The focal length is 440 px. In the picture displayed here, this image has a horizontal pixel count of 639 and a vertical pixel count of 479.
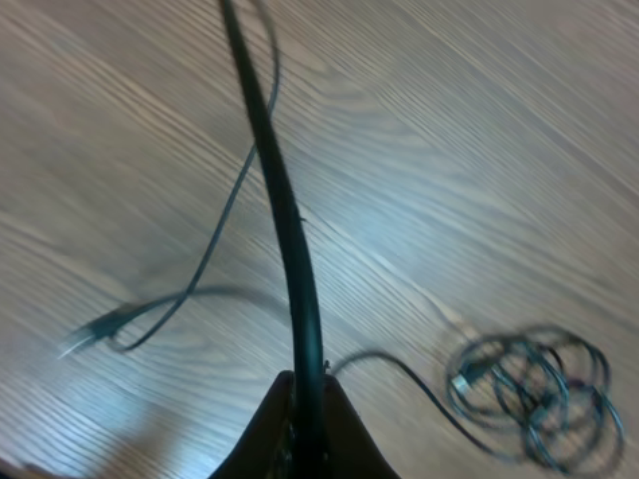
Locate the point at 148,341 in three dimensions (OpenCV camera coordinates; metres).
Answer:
(-0.161, 0.096, 0.409)

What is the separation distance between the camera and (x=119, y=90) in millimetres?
397

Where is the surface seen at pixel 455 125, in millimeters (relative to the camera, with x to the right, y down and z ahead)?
(135, -113, 437)

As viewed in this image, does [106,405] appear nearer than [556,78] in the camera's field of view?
Yes

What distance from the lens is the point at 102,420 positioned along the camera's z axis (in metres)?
0.406

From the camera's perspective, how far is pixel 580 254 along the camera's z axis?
45.8 cm

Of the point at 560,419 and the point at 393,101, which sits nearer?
the point at 393,101

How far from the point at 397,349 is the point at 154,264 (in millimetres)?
250

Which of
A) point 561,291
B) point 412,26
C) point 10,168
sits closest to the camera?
point 10,168

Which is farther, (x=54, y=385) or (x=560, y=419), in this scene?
(x=560, y=419)

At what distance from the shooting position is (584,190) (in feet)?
1.497

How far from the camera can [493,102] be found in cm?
44.1

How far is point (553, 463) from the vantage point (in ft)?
1.517

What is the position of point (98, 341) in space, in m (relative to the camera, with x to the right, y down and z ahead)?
(-0.206, 0.095, 0.403)

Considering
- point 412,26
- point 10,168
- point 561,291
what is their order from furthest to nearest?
point 561,291, point 412,26, point 10,168

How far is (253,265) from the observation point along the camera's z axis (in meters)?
0.418

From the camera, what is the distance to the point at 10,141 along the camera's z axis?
38.8 cm

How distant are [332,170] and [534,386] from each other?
30.7 cm

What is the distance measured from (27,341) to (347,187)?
0.331 meters

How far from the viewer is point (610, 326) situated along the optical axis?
1.525 ft

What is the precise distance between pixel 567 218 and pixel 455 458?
27.3 cm

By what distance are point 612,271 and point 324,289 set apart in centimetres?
30.7

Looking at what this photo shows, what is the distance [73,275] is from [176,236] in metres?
0.101
